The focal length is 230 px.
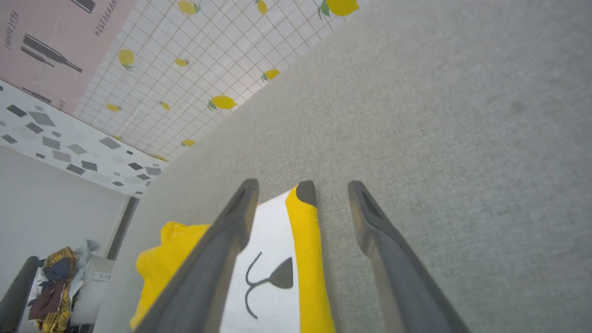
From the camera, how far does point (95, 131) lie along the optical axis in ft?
3.554

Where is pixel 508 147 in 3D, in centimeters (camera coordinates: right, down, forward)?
(11.6, -1.0, 12.2)

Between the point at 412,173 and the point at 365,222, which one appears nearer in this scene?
the point at 365,222

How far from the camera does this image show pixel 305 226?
166 mm

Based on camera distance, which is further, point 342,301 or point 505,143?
point 342,301

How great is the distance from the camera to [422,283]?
6.1 cm

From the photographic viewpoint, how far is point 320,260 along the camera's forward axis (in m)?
0.156

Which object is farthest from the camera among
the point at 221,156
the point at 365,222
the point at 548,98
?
the point at 221,156

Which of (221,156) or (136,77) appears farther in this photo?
(136,77)

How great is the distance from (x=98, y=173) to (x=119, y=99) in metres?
0.685

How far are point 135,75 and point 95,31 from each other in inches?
7.08

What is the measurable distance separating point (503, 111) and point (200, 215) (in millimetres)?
315

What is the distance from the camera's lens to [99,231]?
1370 millimetres

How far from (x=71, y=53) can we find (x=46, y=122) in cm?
46.7

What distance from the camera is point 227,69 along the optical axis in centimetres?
87.8

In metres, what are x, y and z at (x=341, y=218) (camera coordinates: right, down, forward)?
(0.033, 0.039, 0.167)

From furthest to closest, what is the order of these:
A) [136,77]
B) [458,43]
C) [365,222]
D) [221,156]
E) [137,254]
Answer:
[136,77], [137,254], [221,156], [458,43], [365,222]

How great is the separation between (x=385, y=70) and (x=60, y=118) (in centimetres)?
142.7

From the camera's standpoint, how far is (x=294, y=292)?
146 mm

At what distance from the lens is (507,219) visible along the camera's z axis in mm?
110

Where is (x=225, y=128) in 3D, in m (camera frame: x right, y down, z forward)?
(-0.123, -0.065, 0.401)

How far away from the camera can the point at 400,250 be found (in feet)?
0.234

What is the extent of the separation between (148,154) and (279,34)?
968 mm
